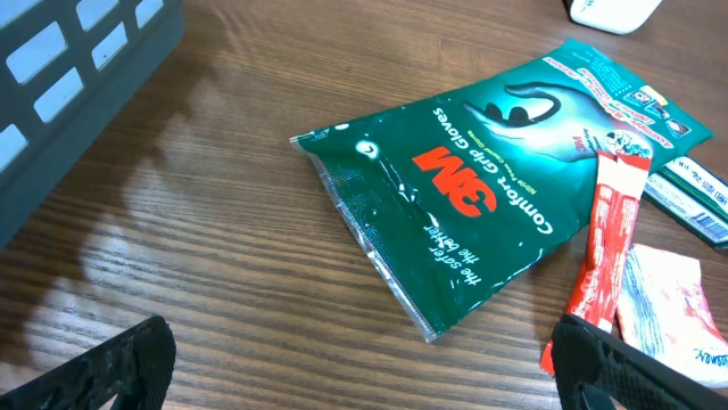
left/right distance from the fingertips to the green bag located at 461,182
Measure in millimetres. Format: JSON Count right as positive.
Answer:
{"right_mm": 61}
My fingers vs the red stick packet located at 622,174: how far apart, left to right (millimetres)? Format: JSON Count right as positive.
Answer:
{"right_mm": 170}
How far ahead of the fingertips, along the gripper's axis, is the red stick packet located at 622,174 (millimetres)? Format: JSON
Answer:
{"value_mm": 155}
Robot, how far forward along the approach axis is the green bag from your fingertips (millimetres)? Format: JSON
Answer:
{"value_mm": 145}
